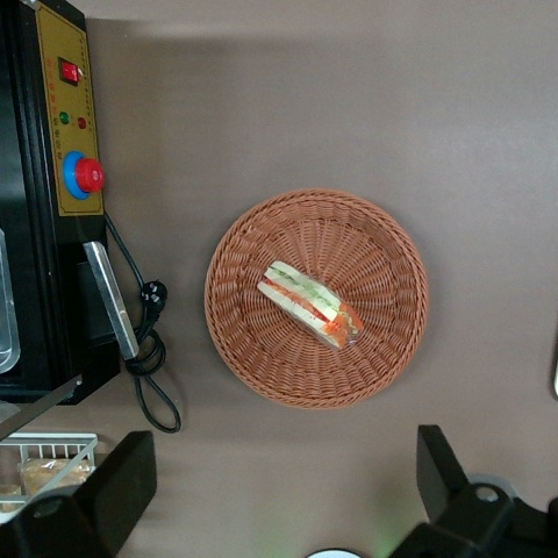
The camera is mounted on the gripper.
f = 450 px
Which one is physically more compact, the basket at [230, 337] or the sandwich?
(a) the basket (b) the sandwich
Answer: b
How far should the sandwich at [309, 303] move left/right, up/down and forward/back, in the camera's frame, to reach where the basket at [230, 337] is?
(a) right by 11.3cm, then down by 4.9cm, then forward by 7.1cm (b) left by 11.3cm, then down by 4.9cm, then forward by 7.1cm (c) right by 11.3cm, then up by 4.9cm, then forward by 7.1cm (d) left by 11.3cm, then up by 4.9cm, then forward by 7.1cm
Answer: b
